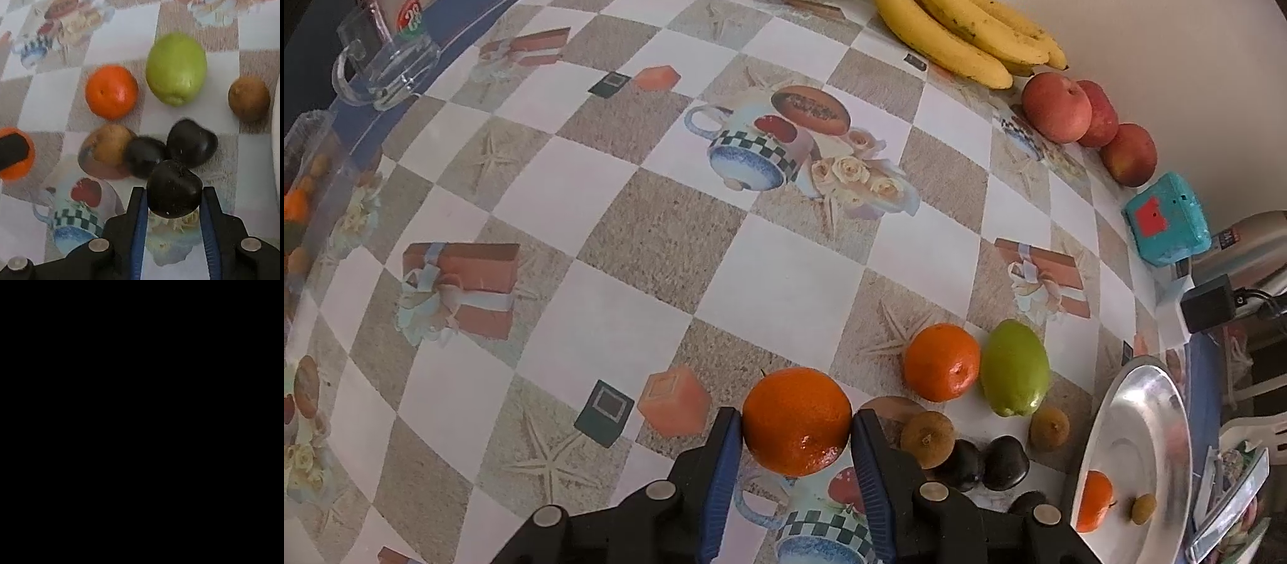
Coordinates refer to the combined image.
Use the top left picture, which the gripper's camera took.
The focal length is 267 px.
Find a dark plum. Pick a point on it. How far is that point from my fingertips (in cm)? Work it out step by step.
Where the fingertips would meet: pixel (172, 200), depth ≈ 12.9 cm
Dark plum: pixel (173, 188), depth ≈ 11.5 cm
Forward = object depth - fingertip depth = 11.5 - 12.9 = -1.4 cm
Right of the fingertips ≈ 0.0 cm
Down from the fingertips ≈ -0.9 cm
Total distance = sqrt(forward^2 + right^2 + down^2) = sqrt((-1.4)^2 + 0.0^2 + (-0.9)^2) = 1.7 cm
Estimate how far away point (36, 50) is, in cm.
25.9
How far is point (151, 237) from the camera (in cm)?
15.4
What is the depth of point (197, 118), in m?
0.171
